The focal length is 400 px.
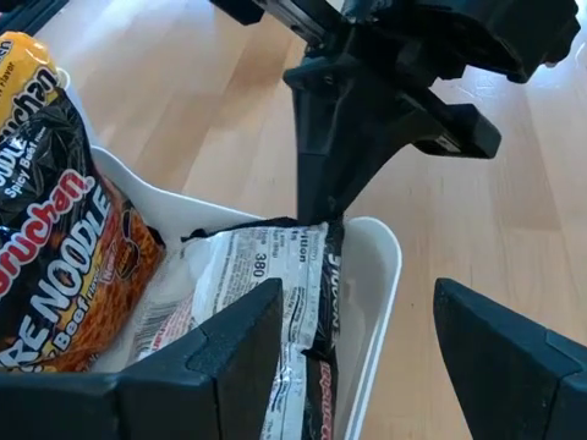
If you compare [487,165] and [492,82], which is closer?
[487,165]

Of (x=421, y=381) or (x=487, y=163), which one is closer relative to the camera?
(x=421, y=381)

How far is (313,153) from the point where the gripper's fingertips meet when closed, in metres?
0.10

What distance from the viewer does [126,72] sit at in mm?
411

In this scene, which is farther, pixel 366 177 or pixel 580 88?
pixel 580 88

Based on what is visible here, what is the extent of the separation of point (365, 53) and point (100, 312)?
18.6 cm

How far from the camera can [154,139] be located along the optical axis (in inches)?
13.76

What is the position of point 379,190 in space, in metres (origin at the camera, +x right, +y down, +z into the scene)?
(0.067, -0.023, 0.305)

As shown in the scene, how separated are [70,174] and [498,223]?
0.884 feet

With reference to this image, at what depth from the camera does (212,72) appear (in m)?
0.40

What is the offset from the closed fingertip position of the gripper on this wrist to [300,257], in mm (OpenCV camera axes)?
(-14, -2, 89)

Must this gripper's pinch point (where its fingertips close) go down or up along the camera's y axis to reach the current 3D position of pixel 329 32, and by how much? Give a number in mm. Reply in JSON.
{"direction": "up", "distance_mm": 109}

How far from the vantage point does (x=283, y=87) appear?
1.264 ft

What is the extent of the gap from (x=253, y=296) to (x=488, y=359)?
2.02 inches

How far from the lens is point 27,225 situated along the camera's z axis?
171mm

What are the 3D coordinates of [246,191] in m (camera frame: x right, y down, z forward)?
(-0.036, -0.022, 0.309)

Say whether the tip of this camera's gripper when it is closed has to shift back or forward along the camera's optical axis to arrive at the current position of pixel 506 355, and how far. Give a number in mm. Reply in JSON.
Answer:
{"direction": "back", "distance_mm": 41}

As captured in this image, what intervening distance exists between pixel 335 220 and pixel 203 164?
0.537 feet

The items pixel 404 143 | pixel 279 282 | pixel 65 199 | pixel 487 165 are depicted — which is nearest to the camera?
pixel 279 282

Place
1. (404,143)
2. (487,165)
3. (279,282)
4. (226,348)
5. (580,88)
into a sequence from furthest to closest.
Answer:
(580,88)
(487,165)
(404,143)
(279,282)
(226,348)

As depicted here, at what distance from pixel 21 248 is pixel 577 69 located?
1.579 feet

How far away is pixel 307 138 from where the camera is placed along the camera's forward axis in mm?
198

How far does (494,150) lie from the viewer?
23.4 cm

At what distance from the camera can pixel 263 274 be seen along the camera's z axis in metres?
0.20

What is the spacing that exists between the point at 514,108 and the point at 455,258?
0.18 metres

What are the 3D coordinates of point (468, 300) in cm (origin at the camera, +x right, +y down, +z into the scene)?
(4.0, 1.8, 8.7)

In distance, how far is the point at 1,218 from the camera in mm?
165
